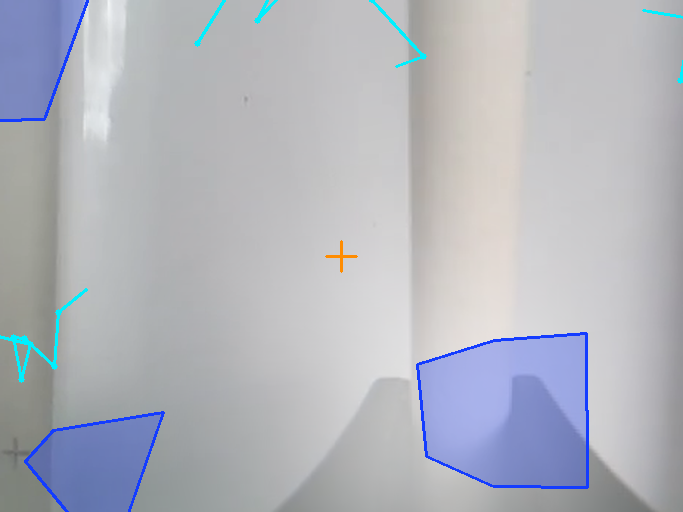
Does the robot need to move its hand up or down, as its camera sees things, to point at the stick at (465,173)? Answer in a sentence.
Shift up.
